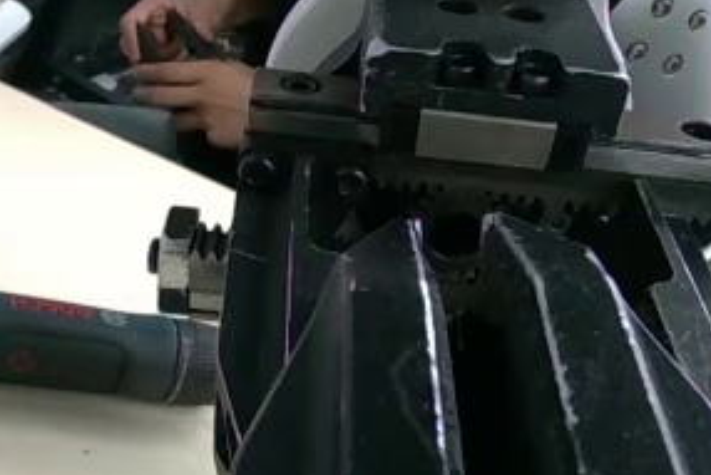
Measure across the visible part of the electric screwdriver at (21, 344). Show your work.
Physical size ≈ 3.5 cm
Edges: (17, 382), (28, 295)
Apparent size = √((28 - 17)² + (382 - 295)²) = 88 px
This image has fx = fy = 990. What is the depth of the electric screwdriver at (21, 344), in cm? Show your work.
Depth = focal length × physical size / apparent size = 990 × 3.5 / 88 = 39.4 cm
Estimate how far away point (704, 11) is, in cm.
23.2
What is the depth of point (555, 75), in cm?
12.5
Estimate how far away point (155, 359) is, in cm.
42.2
